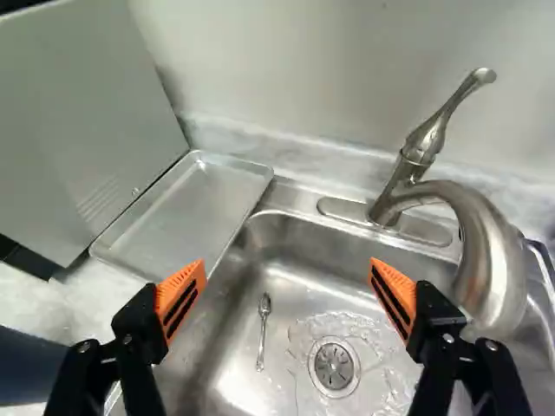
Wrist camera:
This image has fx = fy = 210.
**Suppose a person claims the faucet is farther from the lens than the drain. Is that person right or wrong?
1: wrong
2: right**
1: wrong

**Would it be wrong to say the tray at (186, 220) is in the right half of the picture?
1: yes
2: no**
1: yes

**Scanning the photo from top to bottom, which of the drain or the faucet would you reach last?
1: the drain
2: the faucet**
1: the drain

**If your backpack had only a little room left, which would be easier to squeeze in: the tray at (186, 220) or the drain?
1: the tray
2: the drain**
2: the drain

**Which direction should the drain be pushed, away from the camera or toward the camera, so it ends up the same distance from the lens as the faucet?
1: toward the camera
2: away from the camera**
1: toward the camera

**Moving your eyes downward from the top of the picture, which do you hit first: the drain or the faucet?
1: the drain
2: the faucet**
2: the faucet

